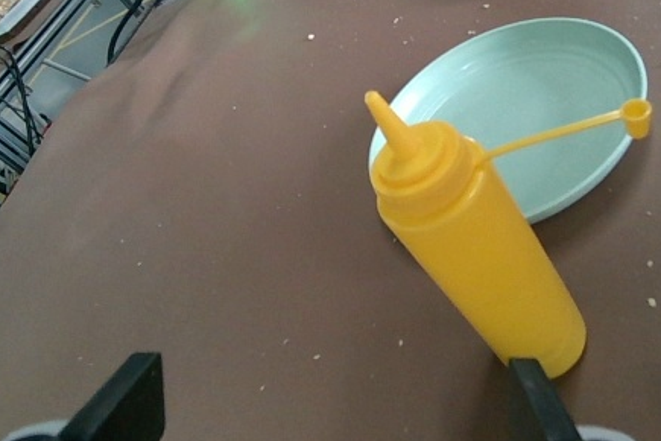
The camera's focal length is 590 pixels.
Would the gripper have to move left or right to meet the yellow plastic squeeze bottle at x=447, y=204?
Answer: right
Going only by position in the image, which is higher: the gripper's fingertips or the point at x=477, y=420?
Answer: the gripper's fingertips
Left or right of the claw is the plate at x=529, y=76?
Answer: right
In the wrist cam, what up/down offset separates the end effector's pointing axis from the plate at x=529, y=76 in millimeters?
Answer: up by 85 mm
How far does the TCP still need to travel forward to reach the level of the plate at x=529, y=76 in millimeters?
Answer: 291 mm
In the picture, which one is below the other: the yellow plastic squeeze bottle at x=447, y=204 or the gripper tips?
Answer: the gripper tips
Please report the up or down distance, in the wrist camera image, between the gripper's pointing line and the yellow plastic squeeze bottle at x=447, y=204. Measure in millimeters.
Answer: up by 36 mm
